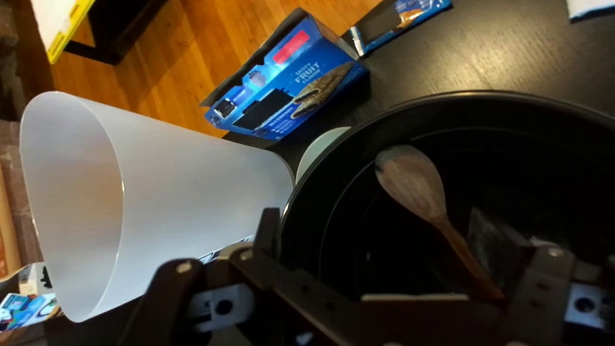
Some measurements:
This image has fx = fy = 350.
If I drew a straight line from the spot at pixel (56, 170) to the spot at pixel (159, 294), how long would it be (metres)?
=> 0.439 m
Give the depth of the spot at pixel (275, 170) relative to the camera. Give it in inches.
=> 22.8 in
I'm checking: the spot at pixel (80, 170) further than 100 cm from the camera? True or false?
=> false
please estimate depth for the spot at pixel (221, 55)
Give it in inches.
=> 65.6 in
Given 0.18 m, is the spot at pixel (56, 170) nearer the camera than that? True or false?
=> false
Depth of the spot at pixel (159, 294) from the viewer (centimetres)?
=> 9.5 cm
